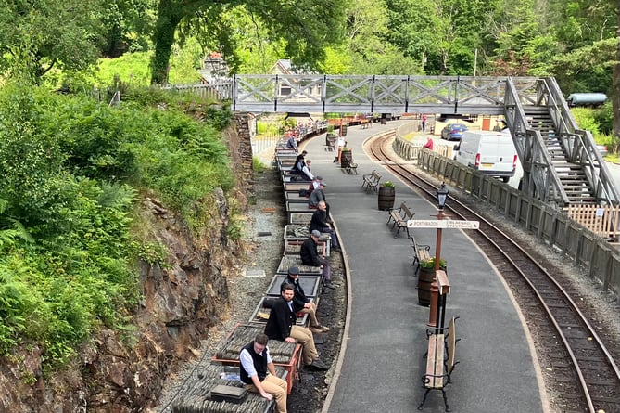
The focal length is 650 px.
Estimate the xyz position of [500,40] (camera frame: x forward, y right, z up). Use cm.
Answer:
(7850, 2309, 2006)

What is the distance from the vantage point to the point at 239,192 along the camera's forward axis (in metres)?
24.4

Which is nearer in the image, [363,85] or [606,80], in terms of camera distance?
[363,85]

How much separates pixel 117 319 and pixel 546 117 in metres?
22.6

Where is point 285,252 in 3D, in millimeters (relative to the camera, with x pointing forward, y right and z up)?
(17625, -654, -1258)

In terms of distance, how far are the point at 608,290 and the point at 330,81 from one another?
50.3 ft

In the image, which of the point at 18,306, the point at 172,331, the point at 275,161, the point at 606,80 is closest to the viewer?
the point at 18,306

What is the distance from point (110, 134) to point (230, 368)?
15.9 feet

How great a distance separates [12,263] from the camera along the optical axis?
26.9 ft

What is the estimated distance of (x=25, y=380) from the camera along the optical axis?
7.06 m

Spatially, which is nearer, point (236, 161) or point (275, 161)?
point (236, 161)

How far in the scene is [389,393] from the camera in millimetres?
10938

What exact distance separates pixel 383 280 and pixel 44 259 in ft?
32.6

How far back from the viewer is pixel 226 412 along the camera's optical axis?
28.3 ft

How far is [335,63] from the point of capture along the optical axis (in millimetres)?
68062

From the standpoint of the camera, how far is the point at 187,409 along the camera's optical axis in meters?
8.72

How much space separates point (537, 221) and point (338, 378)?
44.0ft

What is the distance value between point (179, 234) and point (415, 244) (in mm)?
7584

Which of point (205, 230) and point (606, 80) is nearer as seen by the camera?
point (205, 230)

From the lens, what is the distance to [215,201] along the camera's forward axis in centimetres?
1711

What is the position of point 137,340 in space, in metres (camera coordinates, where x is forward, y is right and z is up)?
(9.87, -2.62, -2.03)

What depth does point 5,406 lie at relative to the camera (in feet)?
21.7

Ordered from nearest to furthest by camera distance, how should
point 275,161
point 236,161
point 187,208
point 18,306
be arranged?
point 18,306 → point 187,208 → point 236,161 → point 275,161
